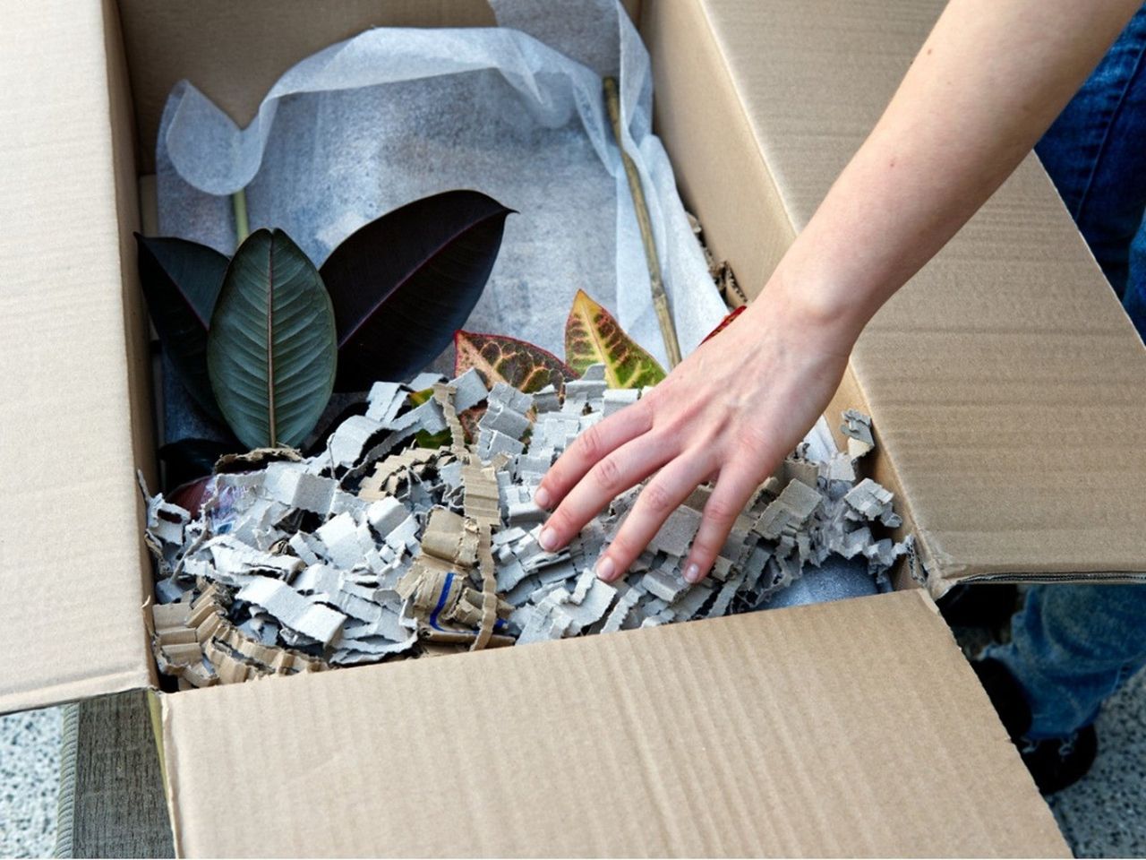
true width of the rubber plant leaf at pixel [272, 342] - 73 mm
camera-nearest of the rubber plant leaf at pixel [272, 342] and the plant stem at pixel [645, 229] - the rubber plant leaf
